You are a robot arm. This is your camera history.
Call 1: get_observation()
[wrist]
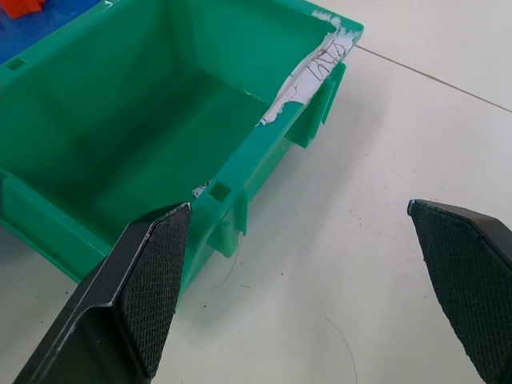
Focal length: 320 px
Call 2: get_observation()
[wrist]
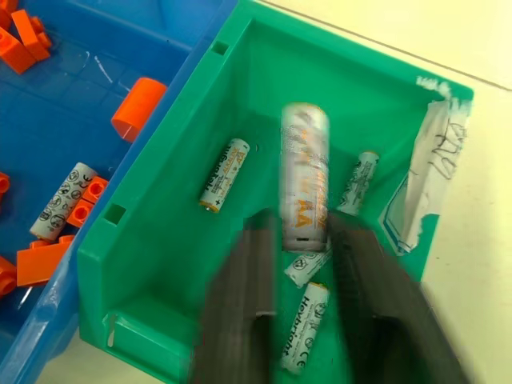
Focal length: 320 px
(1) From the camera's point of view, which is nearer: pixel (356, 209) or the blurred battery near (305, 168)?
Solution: The blurred battery near (305, 168).
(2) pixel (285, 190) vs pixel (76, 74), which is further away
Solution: Pixel (76, 74).
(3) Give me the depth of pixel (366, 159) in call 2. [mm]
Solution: Approx. 205 mm.
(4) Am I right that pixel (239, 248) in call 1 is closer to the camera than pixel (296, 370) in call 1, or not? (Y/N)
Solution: N.
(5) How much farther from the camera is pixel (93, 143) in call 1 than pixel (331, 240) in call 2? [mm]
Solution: 112 mm.
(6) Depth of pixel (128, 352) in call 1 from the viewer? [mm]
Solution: Approx. 61 mm.
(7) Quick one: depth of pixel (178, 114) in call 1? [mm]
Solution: Approx. 230 mm.
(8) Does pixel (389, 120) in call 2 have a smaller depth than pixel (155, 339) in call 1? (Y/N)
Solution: N.
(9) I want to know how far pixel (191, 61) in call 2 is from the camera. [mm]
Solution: Approx. 152 mm.
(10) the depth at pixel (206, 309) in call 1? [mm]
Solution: Approx. 169 mm.
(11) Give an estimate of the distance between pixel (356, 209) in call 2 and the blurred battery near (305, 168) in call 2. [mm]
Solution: Approx. 111 mm.
